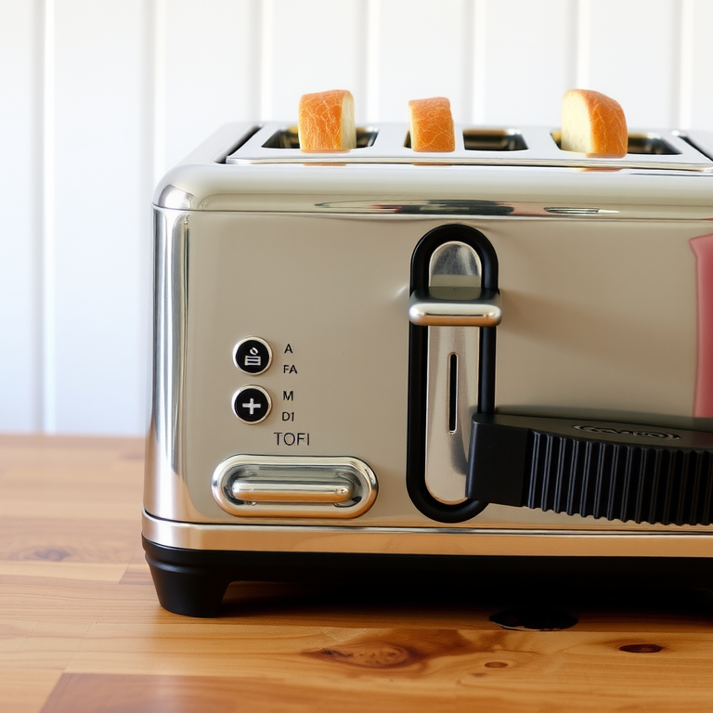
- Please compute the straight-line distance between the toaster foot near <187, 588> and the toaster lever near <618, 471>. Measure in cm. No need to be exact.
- Approx. 21 centimetres
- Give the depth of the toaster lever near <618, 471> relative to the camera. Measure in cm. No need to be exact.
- Approx. 67 centimetres
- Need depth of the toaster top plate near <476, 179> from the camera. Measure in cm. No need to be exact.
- Approx. 70 centimetres
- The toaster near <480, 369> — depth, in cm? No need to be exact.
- Approx. 70 centimetres
